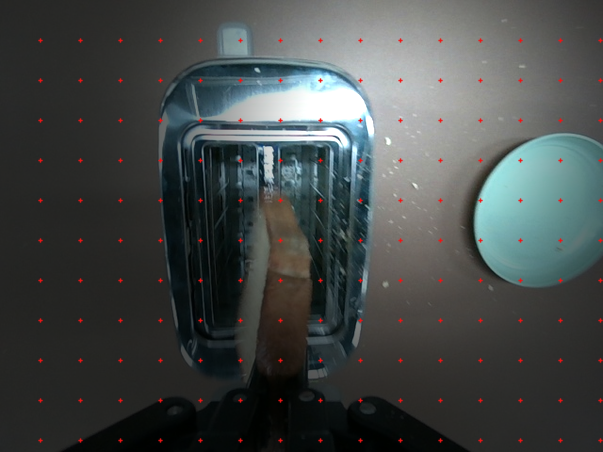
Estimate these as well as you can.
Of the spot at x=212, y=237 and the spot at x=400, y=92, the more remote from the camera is the spot at x=400, y=92.
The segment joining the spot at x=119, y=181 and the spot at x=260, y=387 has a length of 36.4 centimeters.
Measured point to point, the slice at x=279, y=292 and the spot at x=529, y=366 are 55.6 centimeters apart.
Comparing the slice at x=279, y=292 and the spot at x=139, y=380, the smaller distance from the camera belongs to the slice at x=279, y=292.
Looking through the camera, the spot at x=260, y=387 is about 12.8 centimeters away.
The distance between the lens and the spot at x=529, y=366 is 54.3 centimeters.
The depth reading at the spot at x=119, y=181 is 41.5 centimeters.
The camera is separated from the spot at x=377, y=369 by 51.7 centimeters.
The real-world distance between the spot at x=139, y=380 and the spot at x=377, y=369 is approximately 32.5 centimeters.
